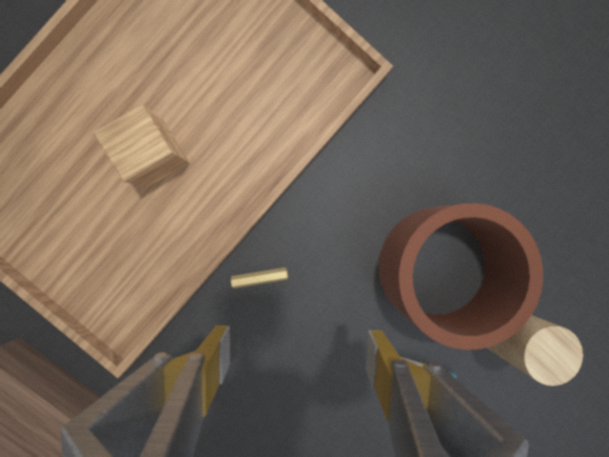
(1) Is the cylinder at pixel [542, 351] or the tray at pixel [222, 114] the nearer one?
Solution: the cylinder
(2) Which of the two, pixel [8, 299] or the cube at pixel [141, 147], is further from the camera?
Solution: pixel [8, 299]
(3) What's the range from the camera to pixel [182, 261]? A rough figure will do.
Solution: approximately 0.24 m
